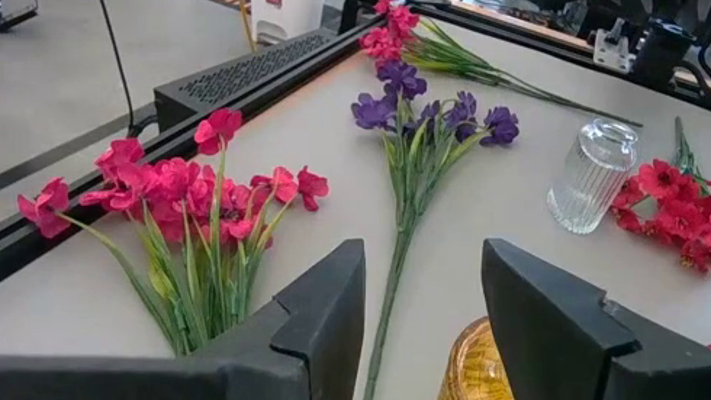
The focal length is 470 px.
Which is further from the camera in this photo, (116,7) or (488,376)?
(116,7)

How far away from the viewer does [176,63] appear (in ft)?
7.895

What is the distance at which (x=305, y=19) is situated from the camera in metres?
2.539

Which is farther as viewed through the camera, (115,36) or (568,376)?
(115,36)

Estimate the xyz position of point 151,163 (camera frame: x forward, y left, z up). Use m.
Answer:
(0.342, 0.145, 0.027)

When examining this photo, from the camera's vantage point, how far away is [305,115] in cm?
44.6

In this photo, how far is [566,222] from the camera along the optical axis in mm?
374

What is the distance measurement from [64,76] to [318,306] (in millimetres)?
2515

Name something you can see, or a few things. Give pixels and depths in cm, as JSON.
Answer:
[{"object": "purple sprig", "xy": [425, 126], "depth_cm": 41.4}, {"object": "pink-red sprig", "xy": [192, 205], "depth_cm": 28.0}]

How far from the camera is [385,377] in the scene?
0.824ft

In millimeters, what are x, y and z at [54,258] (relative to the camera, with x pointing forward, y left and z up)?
(279, 173, -34)

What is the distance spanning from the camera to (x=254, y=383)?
0.135 feet

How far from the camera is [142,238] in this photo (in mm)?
280

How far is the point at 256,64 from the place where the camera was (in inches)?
45.69

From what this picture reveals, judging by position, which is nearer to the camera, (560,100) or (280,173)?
(280,173)

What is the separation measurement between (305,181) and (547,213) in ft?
0.666

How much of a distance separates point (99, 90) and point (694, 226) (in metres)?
2.302

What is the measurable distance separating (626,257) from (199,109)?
0.841 m
